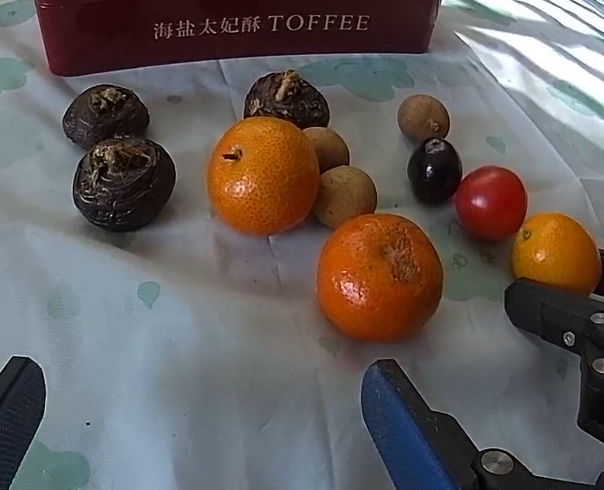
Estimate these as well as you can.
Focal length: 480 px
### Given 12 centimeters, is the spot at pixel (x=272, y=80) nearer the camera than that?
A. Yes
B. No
B.

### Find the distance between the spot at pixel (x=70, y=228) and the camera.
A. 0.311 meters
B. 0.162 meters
B.

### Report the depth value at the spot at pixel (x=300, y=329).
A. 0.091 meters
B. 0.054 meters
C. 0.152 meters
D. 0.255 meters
C.

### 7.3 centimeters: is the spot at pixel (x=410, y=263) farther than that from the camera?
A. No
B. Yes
B.

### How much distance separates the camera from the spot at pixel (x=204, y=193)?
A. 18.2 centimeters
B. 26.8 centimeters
A.

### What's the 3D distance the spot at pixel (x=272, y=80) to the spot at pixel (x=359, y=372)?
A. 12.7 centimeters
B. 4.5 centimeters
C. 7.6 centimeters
A.

